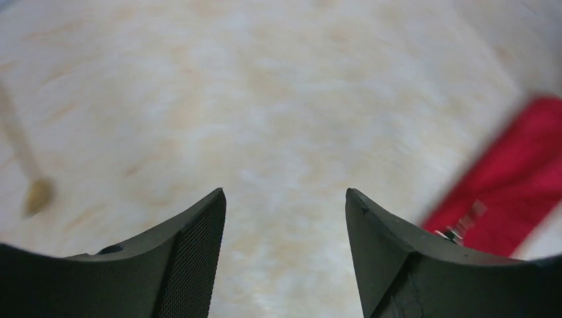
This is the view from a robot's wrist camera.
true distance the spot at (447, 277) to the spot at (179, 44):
39.1 cm.
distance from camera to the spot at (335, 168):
32.2 cm.
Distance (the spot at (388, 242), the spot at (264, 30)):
32.5 cm.
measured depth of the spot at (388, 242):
8.6 cm.
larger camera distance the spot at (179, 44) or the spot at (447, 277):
The spot at (179, 44).
